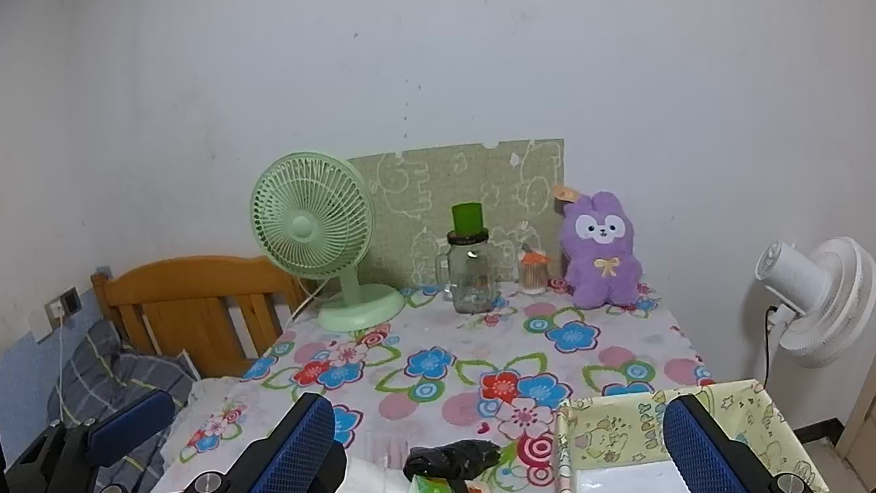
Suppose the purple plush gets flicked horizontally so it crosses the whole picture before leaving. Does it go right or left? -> Left.
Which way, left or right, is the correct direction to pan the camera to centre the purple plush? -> Right.
